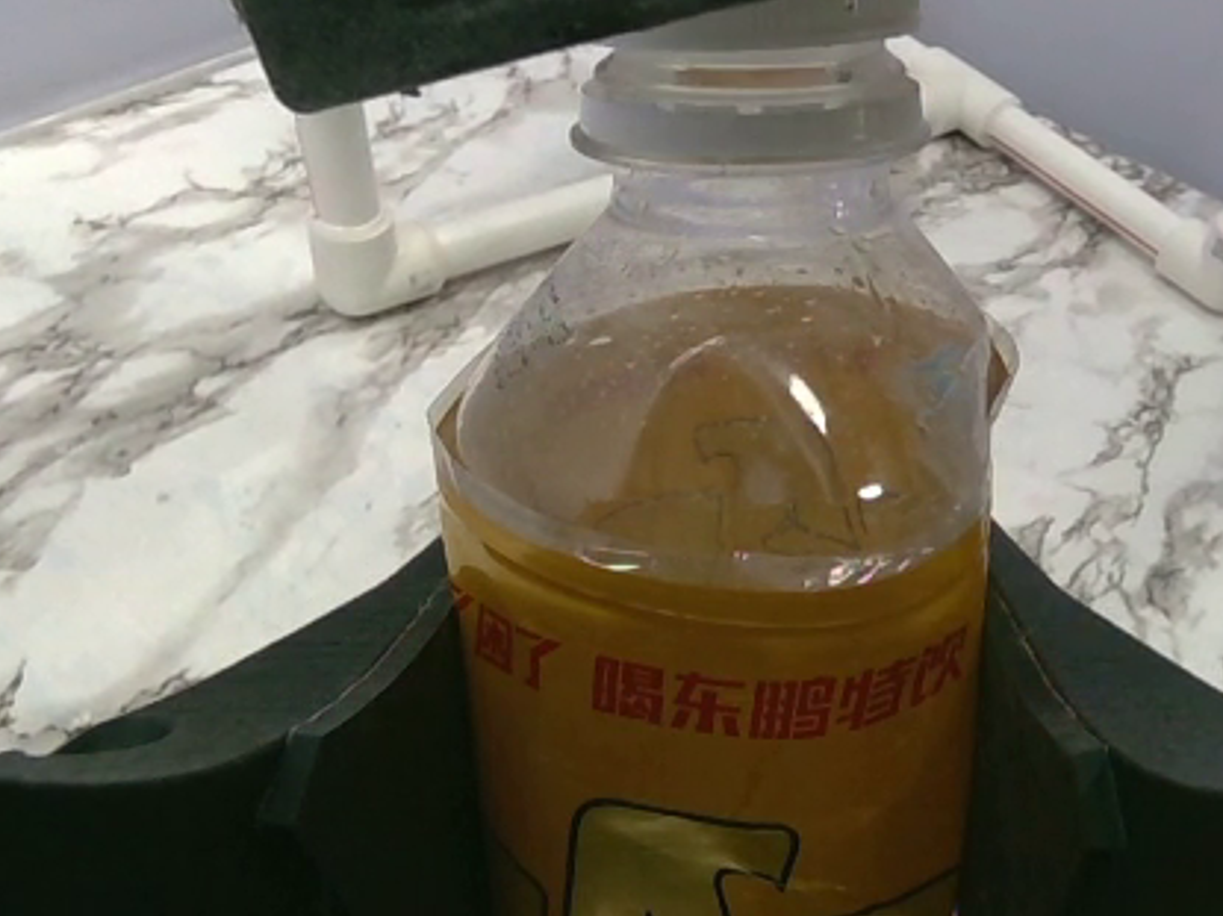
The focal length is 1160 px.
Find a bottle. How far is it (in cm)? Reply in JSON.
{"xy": [714, 449], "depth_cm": 9.3}
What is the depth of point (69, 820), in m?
0.049
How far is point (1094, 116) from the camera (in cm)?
74.4
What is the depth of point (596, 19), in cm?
7.0
